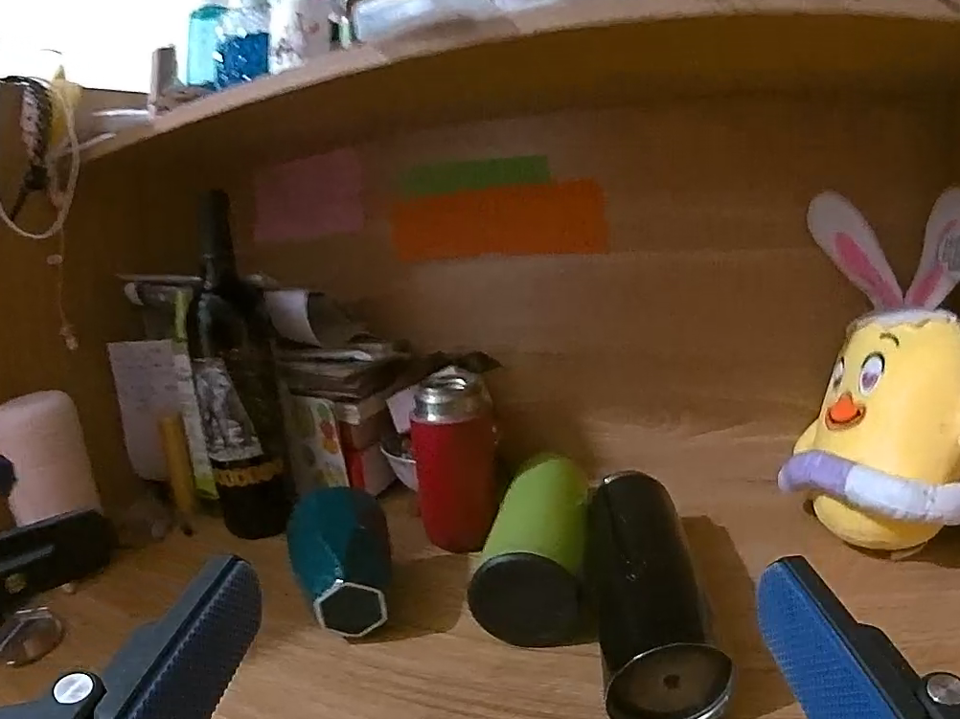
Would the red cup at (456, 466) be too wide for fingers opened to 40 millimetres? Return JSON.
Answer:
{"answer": true}
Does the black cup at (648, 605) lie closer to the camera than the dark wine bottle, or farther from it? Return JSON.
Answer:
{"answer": "closer"}
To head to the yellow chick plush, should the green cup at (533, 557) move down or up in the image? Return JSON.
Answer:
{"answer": "up"}
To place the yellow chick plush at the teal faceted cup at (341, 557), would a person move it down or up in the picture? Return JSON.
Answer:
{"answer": "down"}
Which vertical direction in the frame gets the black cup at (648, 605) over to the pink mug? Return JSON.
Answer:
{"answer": "up"}
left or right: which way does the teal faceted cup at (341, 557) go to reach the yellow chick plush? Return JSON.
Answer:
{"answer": "right"}
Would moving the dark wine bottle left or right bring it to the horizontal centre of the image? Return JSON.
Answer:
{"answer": "right"}
